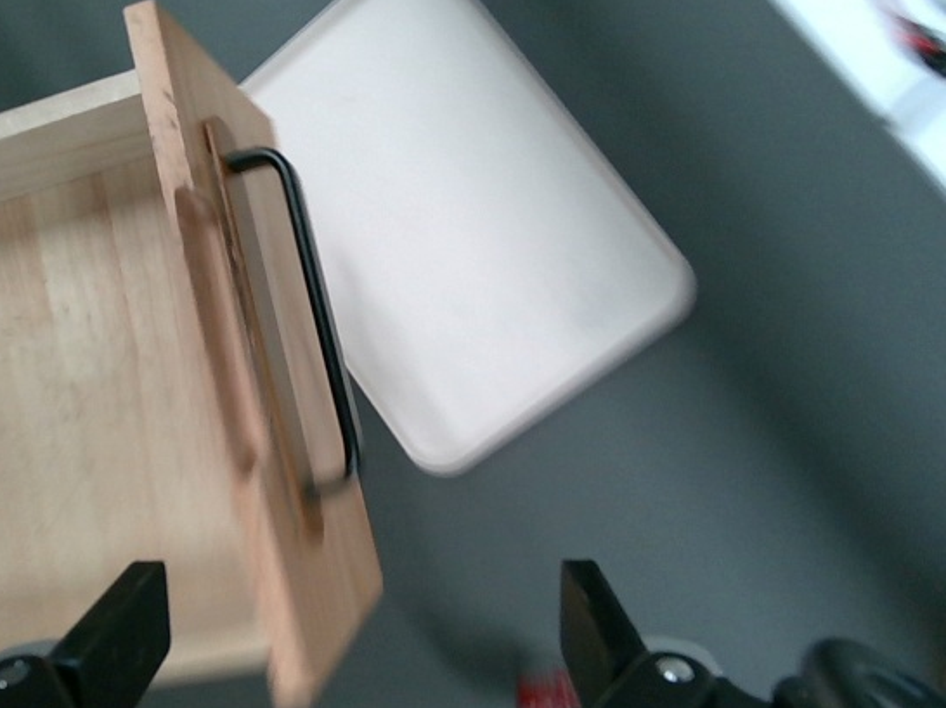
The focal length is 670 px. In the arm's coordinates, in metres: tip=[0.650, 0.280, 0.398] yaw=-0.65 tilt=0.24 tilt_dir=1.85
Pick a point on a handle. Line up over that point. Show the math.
Handle: pixel (335, 369)
Where the gripper would land: (487, 412)
Error right in the image ≈ -0.043 m
Error up in the image ≈ 0.045 m
Image right, in the arm's axes = (cos(yaw), sin(yaw)) = (cos(-0.65), sin(-0.65)) = (0.796, -0.605)
Image up, in the arm's axes = (-sin(yaw), cos(yaw)) = (0.605, 0.796)
Move = error right · image right + error up · image up = -0.043 · (0.796, -0.605) + 0.045 · (0.605, 0.796) = (-0.007, 0.062) m
Goal = tip + move = (0.650, 0.280) + (-0.007, 0.062) = (0.643, 0.342) m
Distance to move = √((-0.007)² + 0.062²) = 0.062 m
Lined up to begin with (within 0.02 m)? 0.062 ≥ 0.02, so no
